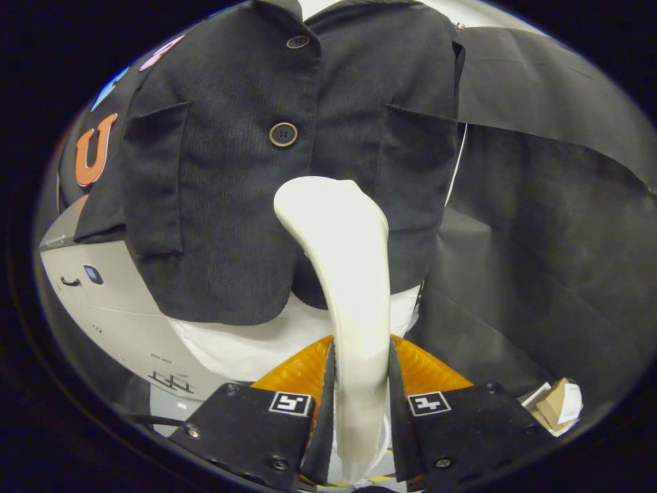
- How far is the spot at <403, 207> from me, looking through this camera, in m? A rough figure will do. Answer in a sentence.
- The range from the camera to the spot at <403, 207> is 0.22 meters.
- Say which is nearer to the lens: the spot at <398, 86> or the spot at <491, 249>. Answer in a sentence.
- When the spot at <398, 86> and the spot at <491, 249> are compared by distance to the camera, the closer is the spot at <398, 86>.
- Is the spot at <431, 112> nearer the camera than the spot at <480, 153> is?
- yes
